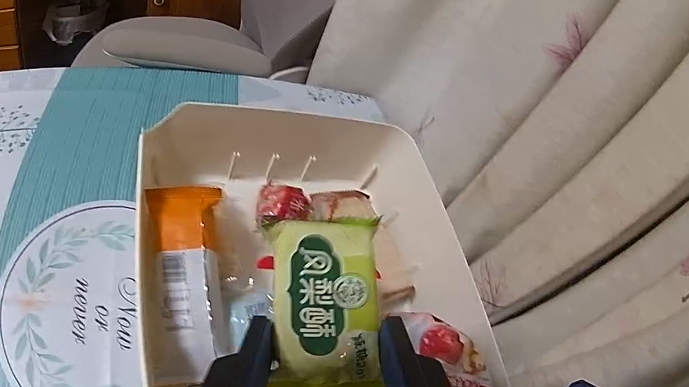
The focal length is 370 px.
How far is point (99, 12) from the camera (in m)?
1.07
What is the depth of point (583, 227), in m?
0.22
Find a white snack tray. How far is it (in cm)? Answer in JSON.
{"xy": [229, 147], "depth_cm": 31.0}
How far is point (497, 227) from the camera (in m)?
0.31
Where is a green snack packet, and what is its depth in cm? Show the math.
Pixel: (325, 276)
Endpoints: (274, 309), (378, 308)
Apparent size = sqrt((378 - 274)^2 + (309 - 308)^2) = 104 px
Real size ≈ 3.7 cm
Distance = focal length * real size / apparent size = 370 * 3.7 / 104 = 13.2 cm
